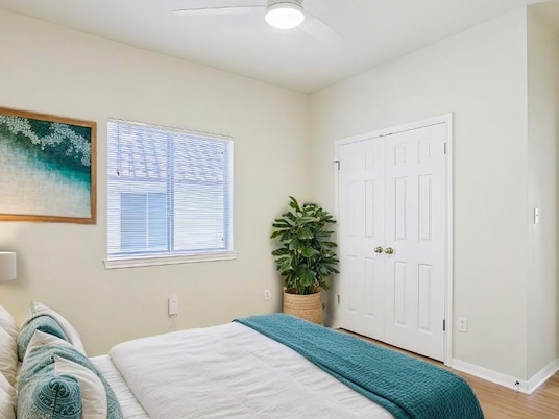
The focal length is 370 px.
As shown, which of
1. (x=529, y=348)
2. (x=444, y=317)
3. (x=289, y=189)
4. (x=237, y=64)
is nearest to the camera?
(x=529, y=348)

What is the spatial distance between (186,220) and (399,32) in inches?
100

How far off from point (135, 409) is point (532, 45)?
11.3 feet

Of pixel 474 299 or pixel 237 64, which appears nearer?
pixel 474 299

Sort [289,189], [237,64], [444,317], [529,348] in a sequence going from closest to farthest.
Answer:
[529,348] → [444,317] → [237,64] → [289,189]

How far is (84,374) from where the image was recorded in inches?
48.9

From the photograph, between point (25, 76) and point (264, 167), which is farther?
point (264, 167)

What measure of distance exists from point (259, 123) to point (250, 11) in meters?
2.04

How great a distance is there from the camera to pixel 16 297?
2.72 m

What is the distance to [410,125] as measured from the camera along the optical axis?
11.3 feet

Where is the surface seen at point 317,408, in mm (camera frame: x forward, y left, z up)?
(1368, -146, -761)

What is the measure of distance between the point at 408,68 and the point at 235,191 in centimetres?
207

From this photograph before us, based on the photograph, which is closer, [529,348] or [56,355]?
[56,355]

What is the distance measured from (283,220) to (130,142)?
1.76 metres

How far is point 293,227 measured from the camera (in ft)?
13.4

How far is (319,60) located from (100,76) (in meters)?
1.99

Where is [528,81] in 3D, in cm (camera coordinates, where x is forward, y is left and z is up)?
(270, -182, 93)

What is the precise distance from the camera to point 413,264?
3.39 meters

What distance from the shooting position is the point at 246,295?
3.95 m

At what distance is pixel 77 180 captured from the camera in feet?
9.86

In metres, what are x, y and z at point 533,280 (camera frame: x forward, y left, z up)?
(2.70, -1.90, -0.54)

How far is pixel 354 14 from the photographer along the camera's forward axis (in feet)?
9.14

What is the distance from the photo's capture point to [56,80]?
9.68 feet
